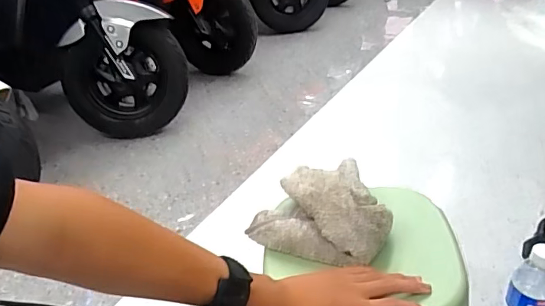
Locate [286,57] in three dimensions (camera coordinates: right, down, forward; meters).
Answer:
(0.072, -0.487, 2.347)

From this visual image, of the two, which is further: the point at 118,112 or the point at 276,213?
the point at 118,112

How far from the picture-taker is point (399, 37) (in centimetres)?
236.9

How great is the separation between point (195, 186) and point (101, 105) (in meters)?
0.528

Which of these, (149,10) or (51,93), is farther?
(51,93)

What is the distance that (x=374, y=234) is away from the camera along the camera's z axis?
0.568 meters

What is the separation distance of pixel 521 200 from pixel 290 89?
1005 millimetres

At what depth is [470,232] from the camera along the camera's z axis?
1085 mm

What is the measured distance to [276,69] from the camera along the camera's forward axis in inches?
84.16

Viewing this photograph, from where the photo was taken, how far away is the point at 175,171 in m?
1.442

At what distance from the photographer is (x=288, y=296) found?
1.632ft

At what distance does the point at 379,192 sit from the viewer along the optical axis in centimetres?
70.2

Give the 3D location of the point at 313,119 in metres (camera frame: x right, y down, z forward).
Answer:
(0.146, -0.117, 1.631)

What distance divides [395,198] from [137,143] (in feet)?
3.708

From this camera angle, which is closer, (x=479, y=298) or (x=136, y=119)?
(x=479, y=298)

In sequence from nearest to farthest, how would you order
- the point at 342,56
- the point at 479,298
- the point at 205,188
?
the point at 479,298
the point at 205,188
the point at 342,56

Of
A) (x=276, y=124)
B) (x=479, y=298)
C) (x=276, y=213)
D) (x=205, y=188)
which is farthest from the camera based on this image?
(x=276, y=124)

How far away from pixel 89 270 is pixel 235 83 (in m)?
1.732

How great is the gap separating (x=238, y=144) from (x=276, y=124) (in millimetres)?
174

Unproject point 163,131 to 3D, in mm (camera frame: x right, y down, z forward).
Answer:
(-386, -76, 1636)

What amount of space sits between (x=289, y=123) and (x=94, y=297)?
2.947 feet

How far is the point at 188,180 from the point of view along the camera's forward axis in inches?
54.45

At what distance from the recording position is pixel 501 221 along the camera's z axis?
1086mm
